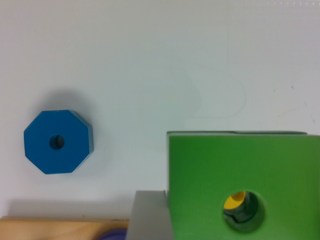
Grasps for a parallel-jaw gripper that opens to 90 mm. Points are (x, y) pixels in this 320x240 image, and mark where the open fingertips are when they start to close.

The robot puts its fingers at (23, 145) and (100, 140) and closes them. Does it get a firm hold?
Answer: Yes

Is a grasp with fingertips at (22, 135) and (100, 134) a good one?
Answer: Yes

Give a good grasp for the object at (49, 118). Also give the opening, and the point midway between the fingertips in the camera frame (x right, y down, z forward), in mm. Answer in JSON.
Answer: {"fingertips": [[51, 103], [72, 177]], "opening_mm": 90, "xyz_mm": [-116, 25, 361]}

